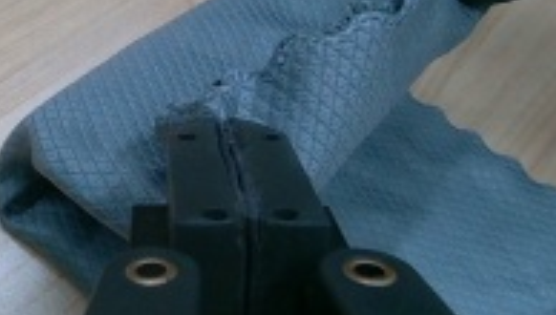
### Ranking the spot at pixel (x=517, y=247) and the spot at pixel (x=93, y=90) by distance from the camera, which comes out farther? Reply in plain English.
Out of the spot at pixel (x=517, y=247) and the spot at pixel (x=93, y=90), the one further from the camera is the spot at pixel (x=517, y=247).

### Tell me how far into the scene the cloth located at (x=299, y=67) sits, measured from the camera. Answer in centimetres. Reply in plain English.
The camera is separated from the cloth located at (x=299, y=67) by 11.2 cm.

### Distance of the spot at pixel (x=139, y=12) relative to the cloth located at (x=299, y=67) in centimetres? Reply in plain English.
The straight-line distance between the cloth located at (x=299, y=67) and the spot at pixel (x=139, y=12) is 10.7 cm.

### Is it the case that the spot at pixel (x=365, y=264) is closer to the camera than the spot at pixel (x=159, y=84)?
yep

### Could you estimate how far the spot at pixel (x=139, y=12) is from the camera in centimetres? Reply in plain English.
The picture puts the spot at pixel (x=139, y=12) at a depth of 20.1 cm.

